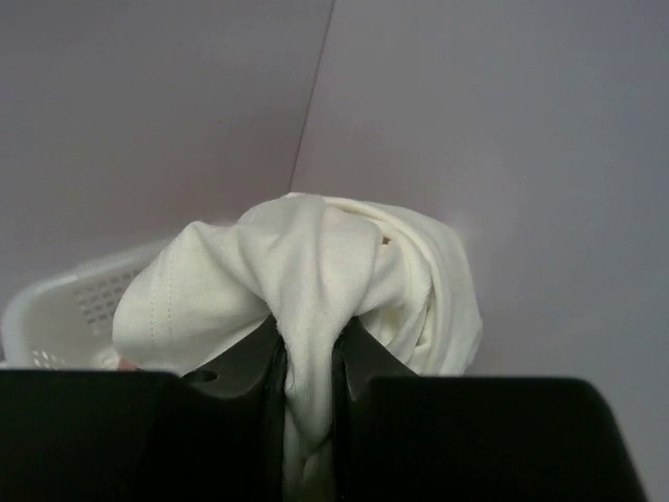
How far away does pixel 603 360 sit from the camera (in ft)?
0.648

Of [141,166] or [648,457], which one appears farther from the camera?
[141,166]

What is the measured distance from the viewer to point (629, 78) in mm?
154

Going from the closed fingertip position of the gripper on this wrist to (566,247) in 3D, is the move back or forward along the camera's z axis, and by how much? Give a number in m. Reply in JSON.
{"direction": "forward", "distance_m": 0.047}

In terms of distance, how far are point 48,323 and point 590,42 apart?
411mm

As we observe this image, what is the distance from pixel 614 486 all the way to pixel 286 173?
1.289ft

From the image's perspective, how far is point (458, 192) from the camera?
24.2cm

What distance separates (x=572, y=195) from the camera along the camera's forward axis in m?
0.185

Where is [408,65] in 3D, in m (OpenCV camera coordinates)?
(0.044, -0.115, 0.244)

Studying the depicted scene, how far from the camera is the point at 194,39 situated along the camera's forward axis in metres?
0.246

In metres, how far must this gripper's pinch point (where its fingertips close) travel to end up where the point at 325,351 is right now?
0.061

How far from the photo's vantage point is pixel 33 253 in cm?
31.8

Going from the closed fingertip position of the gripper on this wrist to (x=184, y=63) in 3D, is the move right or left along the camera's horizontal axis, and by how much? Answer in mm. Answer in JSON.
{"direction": "left", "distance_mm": 88}

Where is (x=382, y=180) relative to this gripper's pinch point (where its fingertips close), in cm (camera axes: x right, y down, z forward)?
(4.1, -7.3, 15.1)

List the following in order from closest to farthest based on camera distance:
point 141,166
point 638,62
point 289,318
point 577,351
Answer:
point 289,318, point 638,62, point 577,351, point 141,166

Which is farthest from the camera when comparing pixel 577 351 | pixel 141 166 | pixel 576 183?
pixel 141 166

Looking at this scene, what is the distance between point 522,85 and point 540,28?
0.024m

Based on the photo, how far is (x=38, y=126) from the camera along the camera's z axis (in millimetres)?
240

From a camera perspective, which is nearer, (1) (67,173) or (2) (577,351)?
(2) (577,351)

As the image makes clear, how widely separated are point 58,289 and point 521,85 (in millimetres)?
374

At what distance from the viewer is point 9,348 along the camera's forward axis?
31.1 centimetres

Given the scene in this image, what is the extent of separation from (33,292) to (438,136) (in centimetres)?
34.4

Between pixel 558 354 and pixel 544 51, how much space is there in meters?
0.150

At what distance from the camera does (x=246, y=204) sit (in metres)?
0.411

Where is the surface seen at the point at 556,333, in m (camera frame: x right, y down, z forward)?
(0.118, 0.040, 0.215)

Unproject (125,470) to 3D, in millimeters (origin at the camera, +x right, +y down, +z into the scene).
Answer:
(-15, 15, 29)
